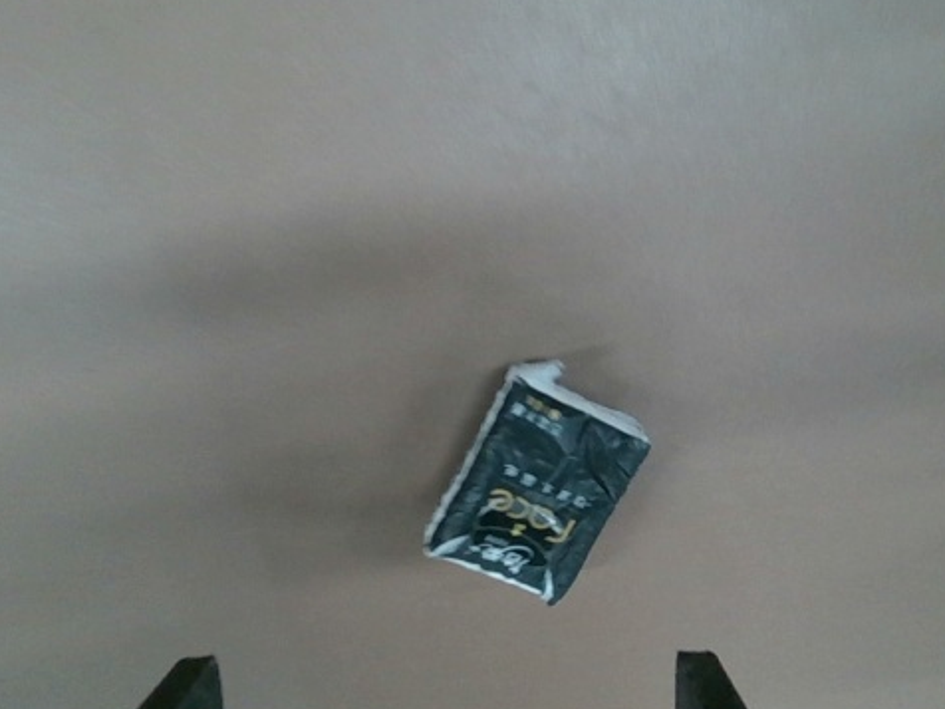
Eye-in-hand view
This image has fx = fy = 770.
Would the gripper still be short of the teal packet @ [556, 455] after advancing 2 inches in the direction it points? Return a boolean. true
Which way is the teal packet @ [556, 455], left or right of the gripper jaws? right
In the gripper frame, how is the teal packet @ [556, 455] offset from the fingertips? right: 1.2 inches, up: 1.0 inches, forward: 4.2 inches
